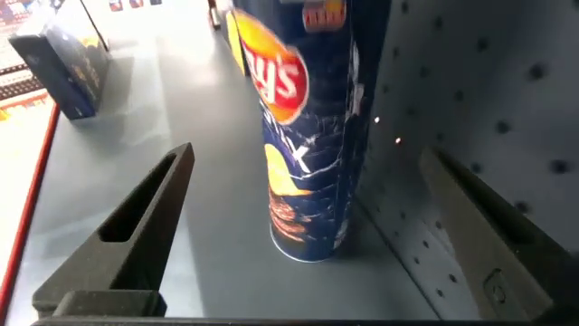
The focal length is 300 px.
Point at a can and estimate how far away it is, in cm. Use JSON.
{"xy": [296, 33], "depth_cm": 10.5}
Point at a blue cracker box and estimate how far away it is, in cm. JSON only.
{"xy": [57, 43], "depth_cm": 33.7}
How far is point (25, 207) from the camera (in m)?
0.291
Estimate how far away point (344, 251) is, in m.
0.256
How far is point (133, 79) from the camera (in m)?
0.467
